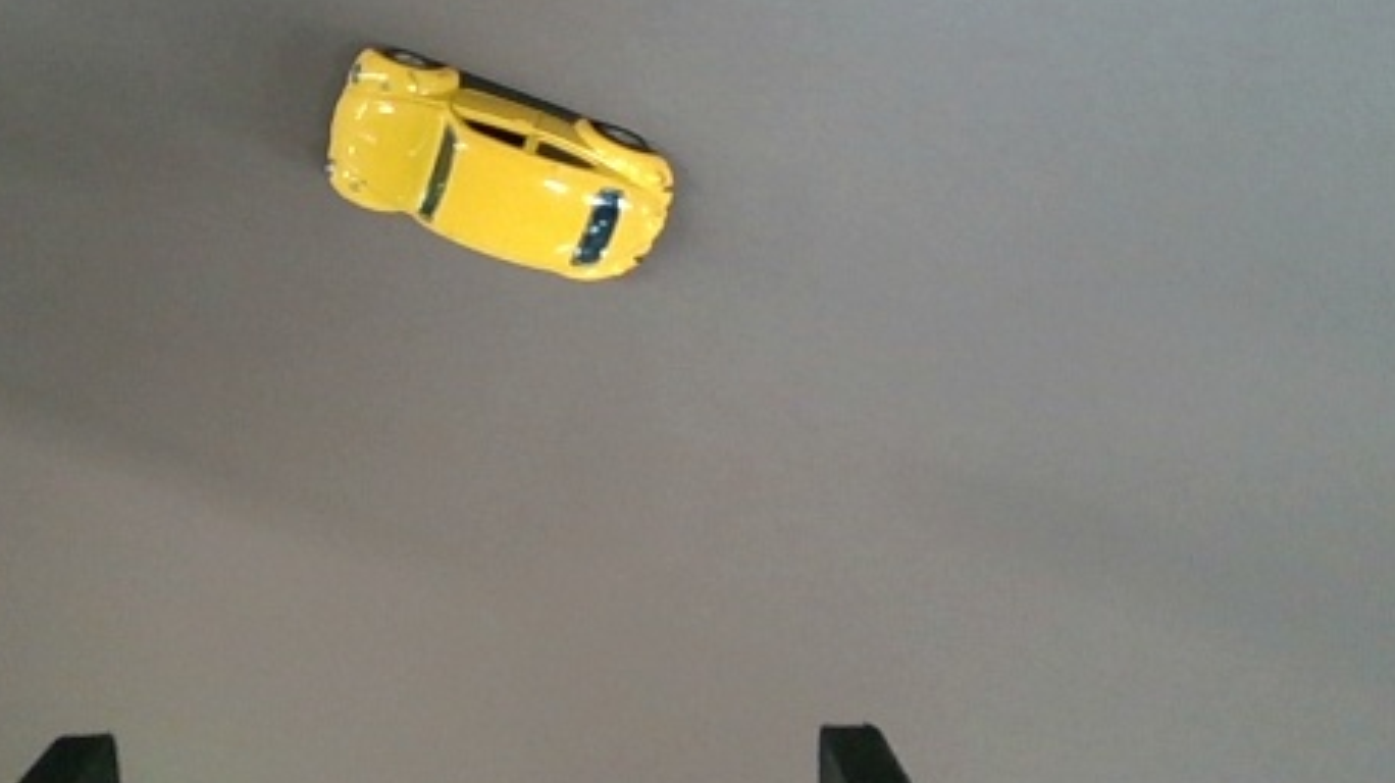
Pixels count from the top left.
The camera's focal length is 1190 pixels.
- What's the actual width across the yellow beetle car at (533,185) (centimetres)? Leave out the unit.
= 5
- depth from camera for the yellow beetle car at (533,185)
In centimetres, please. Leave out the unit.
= 34
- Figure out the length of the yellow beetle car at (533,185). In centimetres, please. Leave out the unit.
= 10
